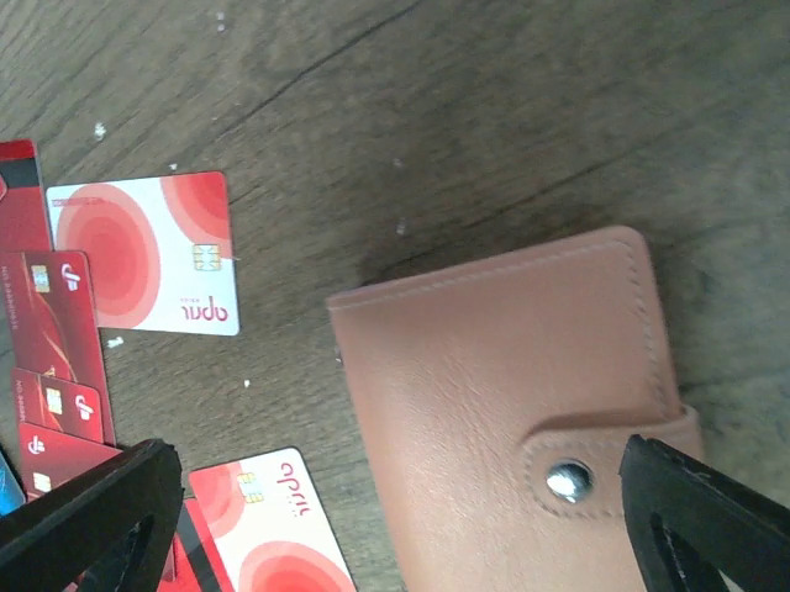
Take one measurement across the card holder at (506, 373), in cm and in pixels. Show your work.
Real size ≈ 7.6 cm
Edge pixels: (373, 470), (676, 395)
Size in the image = √((676 − 373)² + (470 − 395)²) = 312 px
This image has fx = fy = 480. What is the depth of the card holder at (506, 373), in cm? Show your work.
Depth = focal length × real size ÷ size in the image = 480 × 7.6 ÷ 312 = 11.7 cm
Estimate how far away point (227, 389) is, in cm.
16.8
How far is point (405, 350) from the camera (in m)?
0.12
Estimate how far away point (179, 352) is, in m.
0.17
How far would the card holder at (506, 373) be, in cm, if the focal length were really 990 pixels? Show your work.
Depth = focal length × real size ÷ size in the image = 990 × 7.6 ÷ 312 = 24.1 cm
